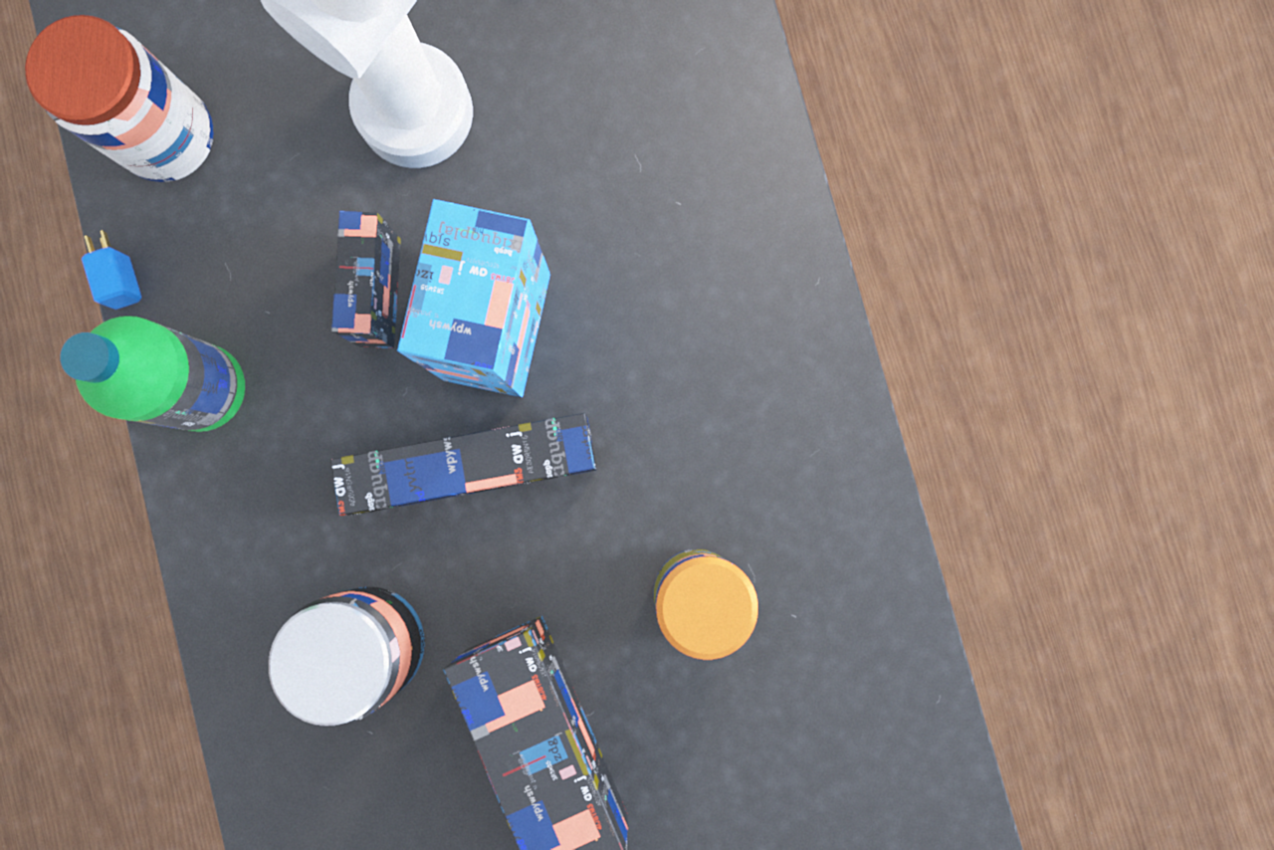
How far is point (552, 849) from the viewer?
66.3 cm

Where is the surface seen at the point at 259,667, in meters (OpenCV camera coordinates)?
(-0.289, 0.185, 0.764)

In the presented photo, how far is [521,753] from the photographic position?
66.8 centimetres

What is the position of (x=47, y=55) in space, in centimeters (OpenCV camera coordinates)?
(-39.5, -24.8, 67.0)

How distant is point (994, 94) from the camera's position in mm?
1435

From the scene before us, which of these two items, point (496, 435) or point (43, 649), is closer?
point (496, 435)

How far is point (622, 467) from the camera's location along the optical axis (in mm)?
776

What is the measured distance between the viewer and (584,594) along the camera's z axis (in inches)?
30.24

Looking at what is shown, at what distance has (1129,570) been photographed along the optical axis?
1.382 metres

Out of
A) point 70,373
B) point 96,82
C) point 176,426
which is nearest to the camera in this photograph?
point 70,373

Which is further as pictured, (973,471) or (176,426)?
(973,471)

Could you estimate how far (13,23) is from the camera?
1.443m

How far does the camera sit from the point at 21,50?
4.725ft

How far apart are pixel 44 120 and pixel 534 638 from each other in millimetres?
1228

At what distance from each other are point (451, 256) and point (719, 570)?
265 mm

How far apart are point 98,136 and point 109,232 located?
11.8 cm

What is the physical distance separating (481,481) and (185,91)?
0.369 metres
